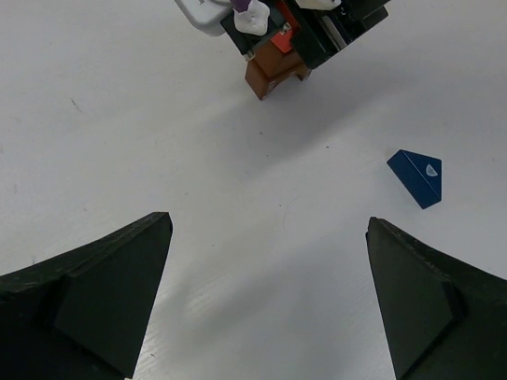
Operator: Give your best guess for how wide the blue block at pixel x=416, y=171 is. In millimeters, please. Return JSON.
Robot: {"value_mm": 51}
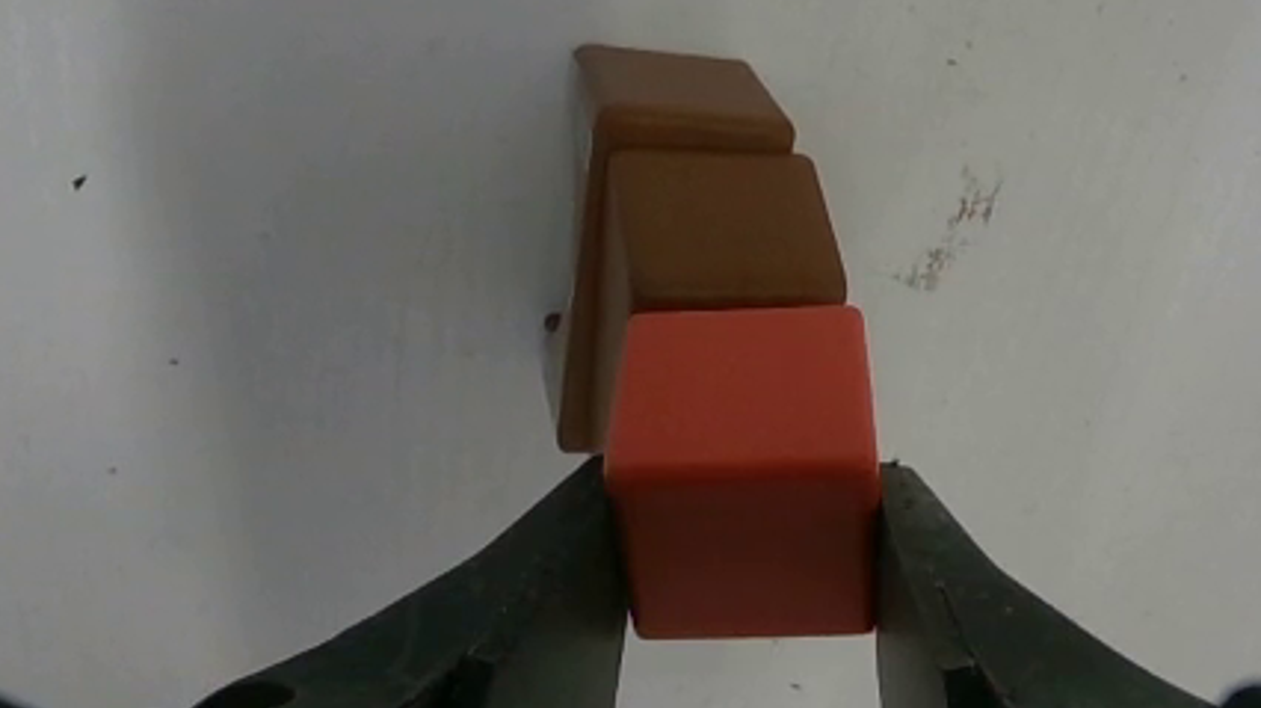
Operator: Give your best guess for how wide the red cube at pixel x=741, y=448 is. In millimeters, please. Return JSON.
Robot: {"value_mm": 29}
